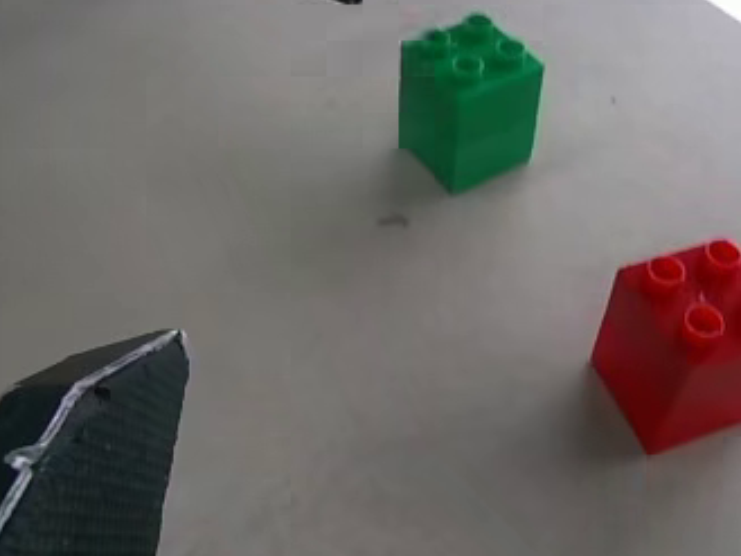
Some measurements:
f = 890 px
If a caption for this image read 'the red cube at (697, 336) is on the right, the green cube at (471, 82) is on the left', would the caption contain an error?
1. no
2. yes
1
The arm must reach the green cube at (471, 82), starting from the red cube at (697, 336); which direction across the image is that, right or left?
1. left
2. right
1
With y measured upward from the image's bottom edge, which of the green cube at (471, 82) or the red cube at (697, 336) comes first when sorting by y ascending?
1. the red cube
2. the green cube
1
